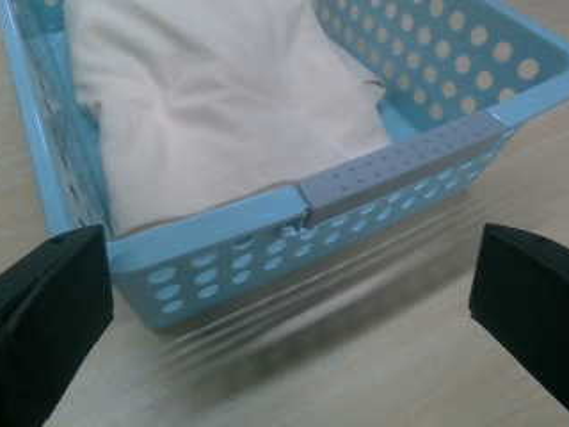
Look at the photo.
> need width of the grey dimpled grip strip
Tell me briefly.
About 13 millimetres across.
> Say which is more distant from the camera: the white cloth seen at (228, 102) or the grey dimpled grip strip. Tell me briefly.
The white cloth is deeper.
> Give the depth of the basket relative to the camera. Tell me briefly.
Somewhere near 196 millimetres.
